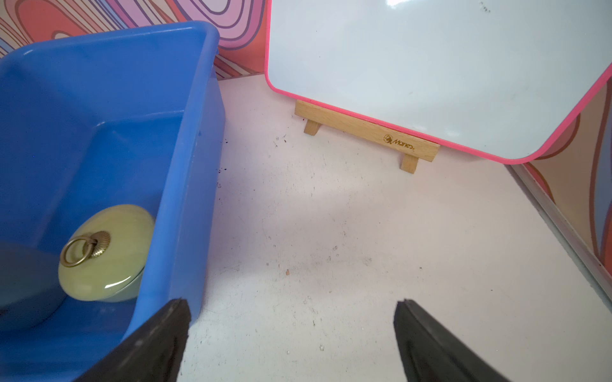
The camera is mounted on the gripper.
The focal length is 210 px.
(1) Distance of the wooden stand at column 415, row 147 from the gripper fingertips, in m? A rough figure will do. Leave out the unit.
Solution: 0.24
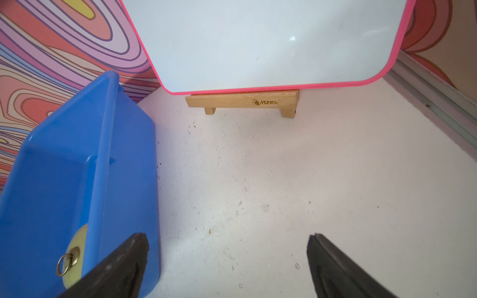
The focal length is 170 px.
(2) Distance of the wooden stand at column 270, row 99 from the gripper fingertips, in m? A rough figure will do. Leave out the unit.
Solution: 0.19
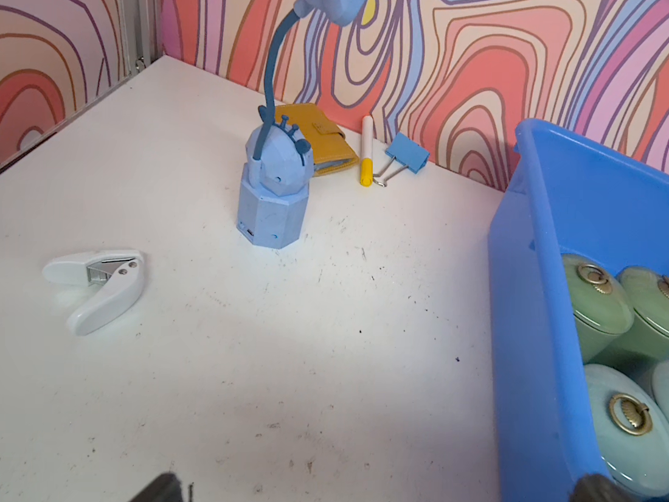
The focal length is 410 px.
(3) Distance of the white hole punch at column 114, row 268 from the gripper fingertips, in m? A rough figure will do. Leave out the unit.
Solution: 0.28
